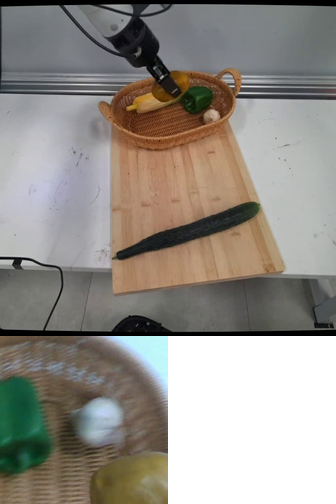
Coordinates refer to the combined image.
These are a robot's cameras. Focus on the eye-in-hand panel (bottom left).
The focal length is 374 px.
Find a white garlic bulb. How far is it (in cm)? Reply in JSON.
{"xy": [98, 421], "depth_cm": 35.7}
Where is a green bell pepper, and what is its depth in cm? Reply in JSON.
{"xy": [12, 425], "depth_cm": 33.7}
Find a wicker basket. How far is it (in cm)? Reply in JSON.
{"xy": [49, 499], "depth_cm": 38.0}
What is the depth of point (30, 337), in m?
0.372
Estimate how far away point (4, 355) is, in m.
0.382
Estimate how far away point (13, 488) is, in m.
0.383
